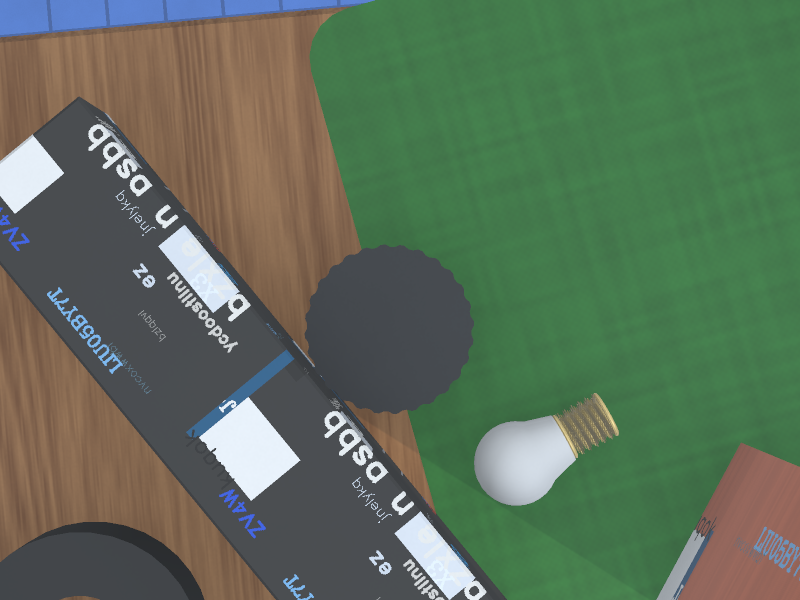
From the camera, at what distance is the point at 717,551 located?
1.232 feet

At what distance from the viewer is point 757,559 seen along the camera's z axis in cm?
34.2

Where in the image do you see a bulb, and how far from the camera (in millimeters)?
(538,451), 387 millimeters

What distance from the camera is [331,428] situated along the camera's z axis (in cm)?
36.9

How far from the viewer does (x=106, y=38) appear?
1.340ft

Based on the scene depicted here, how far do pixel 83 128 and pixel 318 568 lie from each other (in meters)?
0.129

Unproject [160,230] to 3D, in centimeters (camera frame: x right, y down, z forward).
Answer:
(-6.2, -1.8, 36.9)

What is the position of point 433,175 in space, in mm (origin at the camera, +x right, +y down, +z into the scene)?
(10, -36, 408)

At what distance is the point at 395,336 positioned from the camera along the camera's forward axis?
0.389 meters

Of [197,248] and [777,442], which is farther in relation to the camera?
[777,442]

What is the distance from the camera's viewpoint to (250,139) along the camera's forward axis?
408 millimetres

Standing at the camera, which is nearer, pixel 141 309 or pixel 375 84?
pixel 141 309

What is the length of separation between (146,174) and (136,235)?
0.061ft

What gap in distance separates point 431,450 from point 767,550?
10.6cm

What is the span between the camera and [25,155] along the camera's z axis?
369mm

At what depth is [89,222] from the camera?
36.9cm

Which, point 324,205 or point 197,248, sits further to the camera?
point 324,205

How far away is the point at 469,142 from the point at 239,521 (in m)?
0.126
